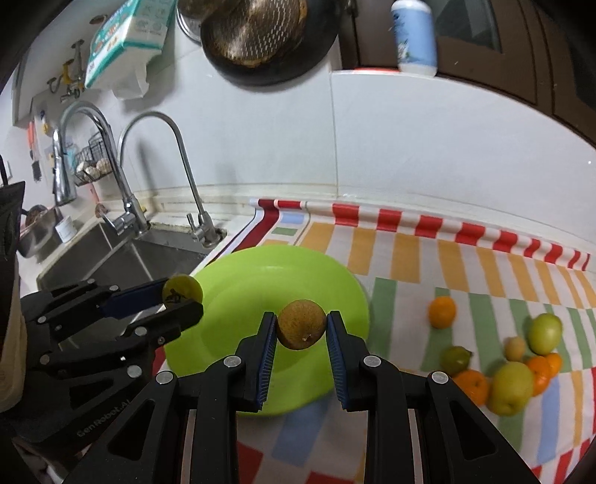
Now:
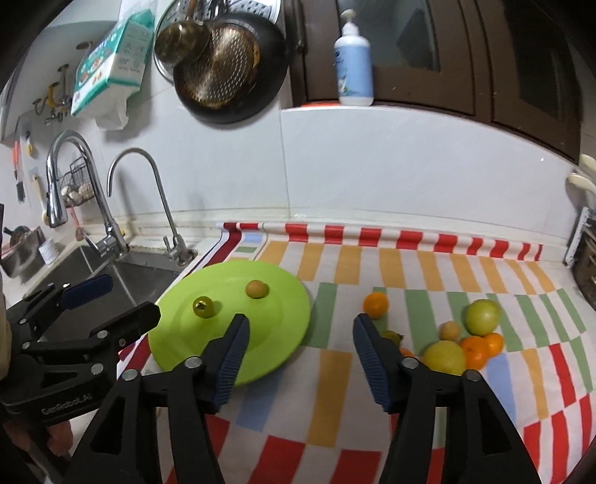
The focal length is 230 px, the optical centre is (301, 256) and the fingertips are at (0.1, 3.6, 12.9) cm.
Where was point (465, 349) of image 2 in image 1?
[533, 372]
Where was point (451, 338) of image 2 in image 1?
[519, 359]
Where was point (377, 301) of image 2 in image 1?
[445, 308]
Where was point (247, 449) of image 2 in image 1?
out of view
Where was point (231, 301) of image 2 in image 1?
[270, 295]
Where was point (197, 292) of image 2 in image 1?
[228, 281]
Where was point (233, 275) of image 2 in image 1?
[271, 263]
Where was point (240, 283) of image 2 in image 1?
[279, 273]
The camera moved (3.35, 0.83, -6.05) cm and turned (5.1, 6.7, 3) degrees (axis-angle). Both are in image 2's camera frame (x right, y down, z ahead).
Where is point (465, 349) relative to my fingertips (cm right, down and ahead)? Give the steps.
Same point in image 1: (533, 372)
Lens distortion: too large to triangulate
Depth by eye ≈ 18.4 cm
Right of the camera ≈ 17.6 cm
Down from the camera ≈ 9.9 cm
From the fingertips = (right, down, depth) - fingertips = (17.6, 9.9, 18.4) - (0.1, 3.6, 12.9) = (17.5, 6.3, 5.5) cm
Is that point where the fingertips would close? no
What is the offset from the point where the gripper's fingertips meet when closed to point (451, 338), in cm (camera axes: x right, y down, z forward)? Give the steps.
Same point in image 1: (519, 359)
Lens distortion: too large to triangulate
Depth by eye ≈ 21.5 cm
Right of the camera ≈ 17.6 cm
Down from the camera ≈ 9.7 cm
From the fingertips = (right, down, depth) - fingertips = (17.6, 9.7, 21.5) - (0.1, 3.6, 12.9) = (17.5, 6.1, 8.6) cm
Is that point where the fingertips would close? no
